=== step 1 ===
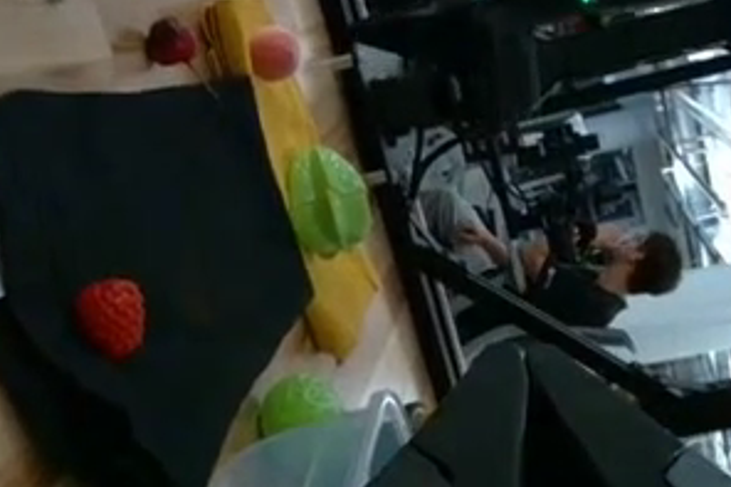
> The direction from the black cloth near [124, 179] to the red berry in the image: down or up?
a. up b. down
b
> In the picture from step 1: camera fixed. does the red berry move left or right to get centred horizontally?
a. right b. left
a
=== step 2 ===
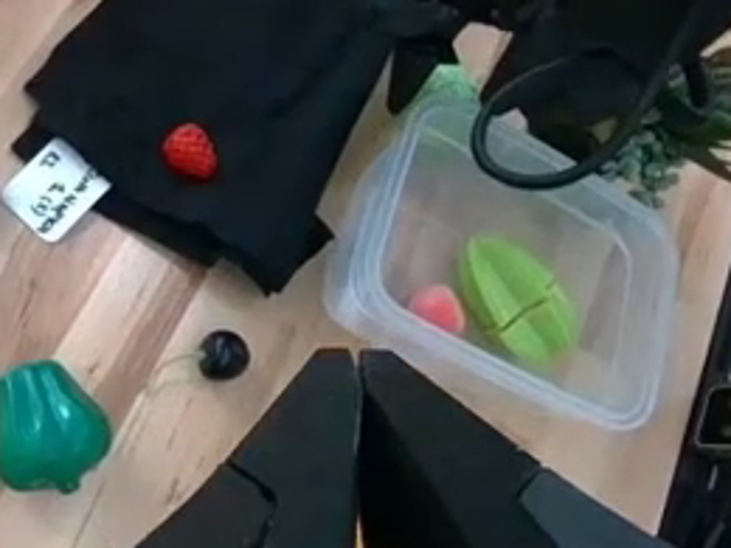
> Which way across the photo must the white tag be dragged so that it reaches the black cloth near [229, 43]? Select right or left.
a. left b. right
b
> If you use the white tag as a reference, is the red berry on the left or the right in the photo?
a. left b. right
b
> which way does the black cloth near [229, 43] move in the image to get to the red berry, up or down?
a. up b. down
b
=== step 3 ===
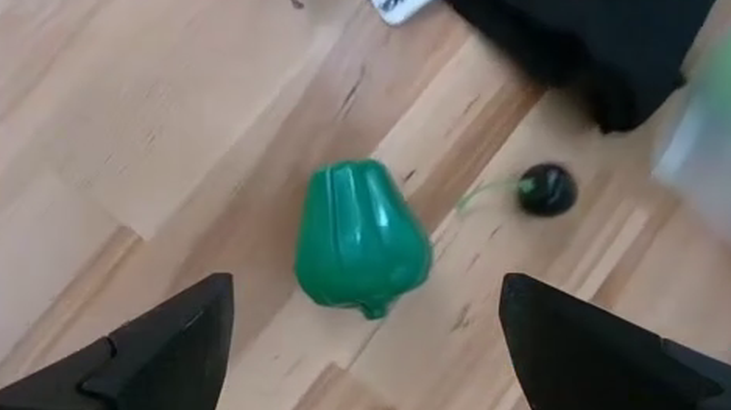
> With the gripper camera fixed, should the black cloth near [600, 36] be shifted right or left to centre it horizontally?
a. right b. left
b
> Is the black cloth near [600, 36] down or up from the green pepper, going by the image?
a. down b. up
b
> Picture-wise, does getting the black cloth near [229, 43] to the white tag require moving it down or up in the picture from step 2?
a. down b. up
a
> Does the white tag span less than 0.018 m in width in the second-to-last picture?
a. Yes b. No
b
